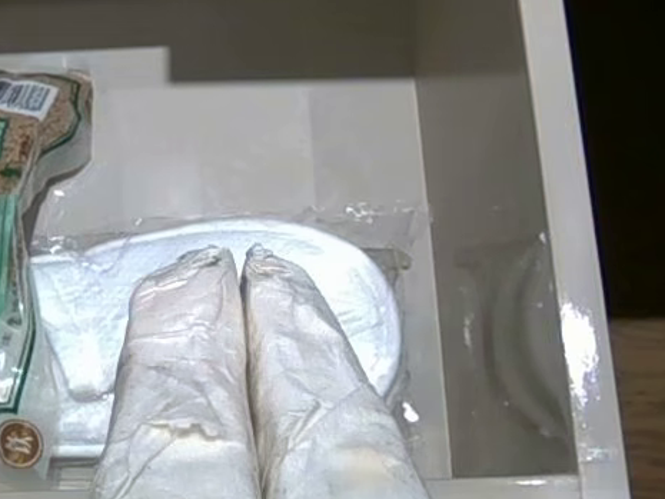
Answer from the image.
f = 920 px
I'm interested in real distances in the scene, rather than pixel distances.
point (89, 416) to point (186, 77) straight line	20 cm
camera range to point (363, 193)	49 cm
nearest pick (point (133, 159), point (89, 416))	point (89, 416)
